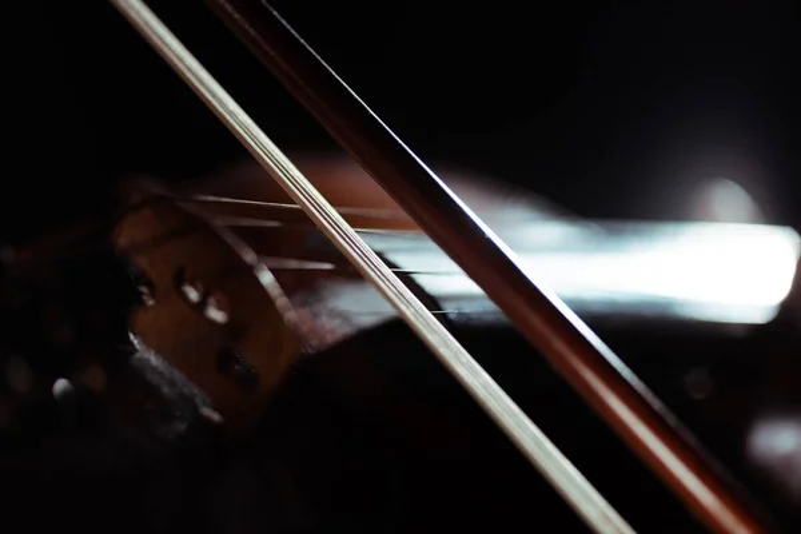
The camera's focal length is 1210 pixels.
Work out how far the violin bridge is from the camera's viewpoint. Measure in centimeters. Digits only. 19.2
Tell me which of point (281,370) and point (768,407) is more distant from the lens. point (768,407)
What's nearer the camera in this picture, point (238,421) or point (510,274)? point (510,274)
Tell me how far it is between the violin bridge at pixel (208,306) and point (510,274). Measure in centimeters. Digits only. 6.1
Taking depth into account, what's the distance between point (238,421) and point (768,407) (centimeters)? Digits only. 9.8
